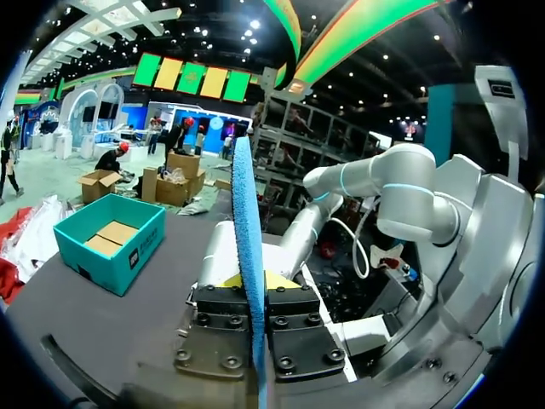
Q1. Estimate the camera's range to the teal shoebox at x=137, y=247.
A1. approx. 0.43m

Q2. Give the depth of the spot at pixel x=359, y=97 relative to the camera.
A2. approx. 5.66m

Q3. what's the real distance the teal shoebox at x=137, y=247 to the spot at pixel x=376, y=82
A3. approx. 7.20m

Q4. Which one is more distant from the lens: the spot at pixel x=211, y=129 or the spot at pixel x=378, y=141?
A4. the spot at pixel x=211, y=129

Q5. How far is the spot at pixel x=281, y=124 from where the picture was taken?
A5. approx. 2.05m

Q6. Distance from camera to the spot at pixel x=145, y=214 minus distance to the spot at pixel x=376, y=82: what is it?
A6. approx. -3.68m

